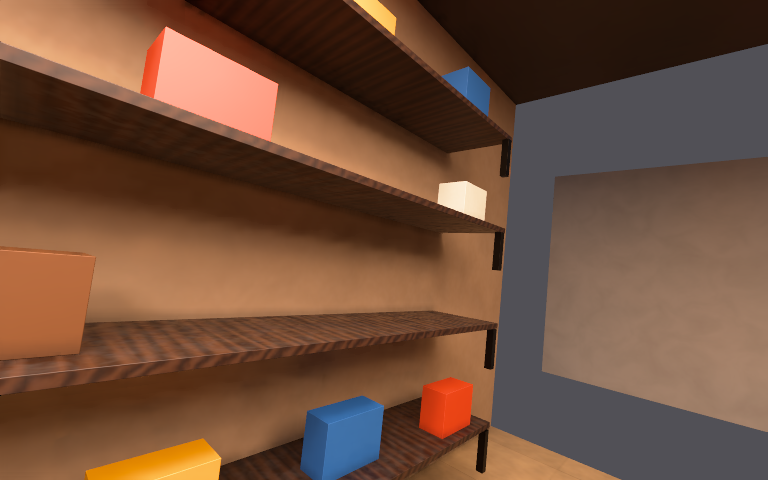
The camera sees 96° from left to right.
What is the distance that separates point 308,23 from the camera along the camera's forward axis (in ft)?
3.97

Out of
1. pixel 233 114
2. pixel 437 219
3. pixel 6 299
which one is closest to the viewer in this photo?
pixel 6 299

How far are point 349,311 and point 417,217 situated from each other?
1.932 feet

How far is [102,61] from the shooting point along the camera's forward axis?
100.8 cm

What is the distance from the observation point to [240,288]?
4.354 feet

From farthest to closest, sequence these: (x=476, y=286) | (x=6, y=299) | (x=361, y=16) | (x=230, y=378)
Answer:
(x=476, y=286) → (x=230, y=378) → (x=361, y=16) → (x=6, y=299)

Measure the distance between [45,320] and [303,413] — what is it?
1111 mm

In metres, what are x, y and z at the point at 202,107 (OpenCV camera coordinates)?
(-0.478, -0.349, 0.908)

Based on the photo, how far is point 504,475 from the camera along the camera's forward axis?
2278 mm

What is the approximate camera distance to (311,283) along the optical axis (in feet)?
5.14

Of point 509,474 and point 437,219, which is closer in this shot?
point 437,219

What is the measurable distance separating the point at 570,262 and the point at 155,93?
537.2 cm

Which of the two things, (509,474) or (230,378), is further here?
(509,474)

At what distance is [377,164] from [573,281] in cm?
428.6

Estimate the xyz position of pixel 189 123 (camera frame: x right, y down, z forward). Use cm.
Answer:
(-43.6, -26.1, 77.3)

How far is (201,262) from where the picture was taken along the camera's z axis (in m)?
1.22

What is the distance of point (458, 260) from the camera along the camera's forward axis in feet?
8.24

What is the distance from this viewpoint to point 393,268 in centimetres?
198.3

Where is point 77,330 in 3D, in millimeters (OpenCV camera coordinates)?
(-643, 190, 723)

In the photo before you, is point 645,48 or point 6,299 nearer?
point 6,299

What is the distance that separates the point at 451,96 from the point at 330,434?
4.942 ft

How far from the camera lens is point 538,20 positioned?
2.14 m

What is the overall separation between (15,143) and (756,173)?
19.573ft
